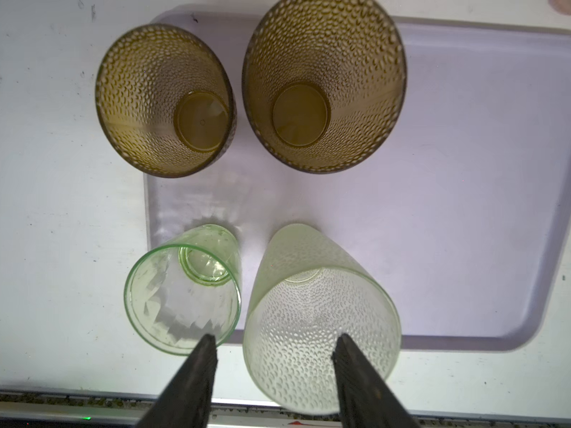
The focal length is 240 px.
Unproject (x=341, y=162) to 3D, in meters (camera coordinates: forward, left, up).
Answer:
(0.126, -0.029, 0.025)

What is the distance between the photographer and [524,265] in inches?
9.78

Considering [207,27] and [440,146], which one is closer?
[207,27]

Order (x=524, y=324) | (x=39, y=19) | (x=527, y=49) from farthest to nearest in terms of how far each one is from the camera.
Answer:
1. (x=524, y=324)
2. (x=527, y=49)
3. (x=39, y=19)

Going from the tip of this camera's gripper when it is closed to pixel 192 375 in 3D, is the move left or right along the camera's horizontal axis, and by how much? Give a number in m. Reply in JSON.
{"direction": "left", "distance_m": 0.023}

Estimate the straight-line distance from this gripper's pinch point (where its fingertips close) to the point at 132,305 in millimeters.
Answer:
110

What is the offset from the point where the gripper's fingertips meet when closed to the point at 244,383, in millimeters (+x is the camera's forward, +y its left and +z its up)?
(168, 40, -125)

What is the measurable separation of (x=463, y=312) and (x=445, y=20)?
0.253 meters

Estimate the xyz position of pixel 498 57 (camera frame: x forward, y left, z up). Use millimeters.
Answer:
(206, -176, 121)

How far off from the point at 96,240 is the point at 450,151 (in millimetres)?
332

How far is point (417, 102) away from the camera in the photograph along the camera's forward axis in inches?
8.21

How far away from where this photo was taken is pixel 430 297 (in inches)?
9.85

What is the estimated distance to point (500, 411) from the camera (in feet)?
0.957

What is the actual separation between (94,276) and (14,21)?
8.22 inches

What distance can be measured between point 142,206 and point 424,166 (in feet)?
0.842

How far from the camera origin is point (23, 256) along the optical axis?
21.7cm

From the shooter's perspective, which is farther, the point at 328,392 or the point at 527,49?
the point at 527,49

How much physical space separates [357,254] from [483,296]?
0.137 metres

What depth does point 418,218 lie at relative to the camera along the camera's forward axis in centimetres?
23.1

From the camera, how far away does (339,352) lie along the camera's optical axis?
92 mm

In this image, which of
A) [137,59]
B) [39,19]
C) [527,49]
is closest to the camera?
[137,59]

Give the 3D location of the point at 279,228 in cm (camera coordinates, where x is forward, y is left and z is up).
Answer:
(22.6, 0.6, -1.3)

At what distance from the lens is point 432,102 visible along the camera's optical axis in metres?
0.209

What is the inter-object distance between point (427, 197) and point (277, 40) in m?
0.183

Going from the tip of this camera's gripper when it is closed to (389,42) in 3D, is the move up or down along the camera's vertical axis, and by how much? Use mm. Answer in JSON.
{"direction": "up", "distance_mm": 123}

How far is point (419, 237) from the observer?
23.5cm

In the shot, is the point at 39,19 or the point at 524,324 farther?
the point at 524,324
